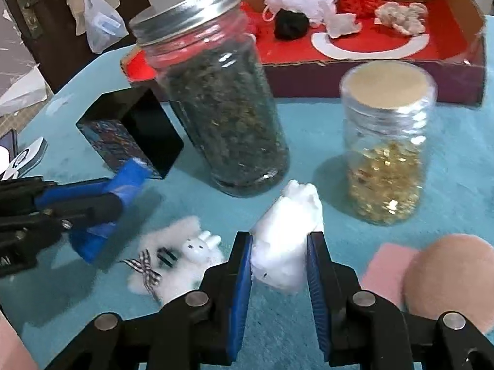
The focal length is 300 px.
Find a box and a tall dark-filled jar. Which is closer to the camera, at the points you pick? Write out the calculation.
Box: at (124, 126), depth ~ 19.2 cm
Tall dark-filled jar: at (202, 53), depth ~ 12.9 cm
Compare the depths: 12.9 < 19.2
Answer: tall dark-filled jar
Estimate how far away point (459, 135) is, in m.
0.185
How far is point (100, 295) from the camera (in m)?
0.166
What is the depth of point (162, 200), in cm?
21.6
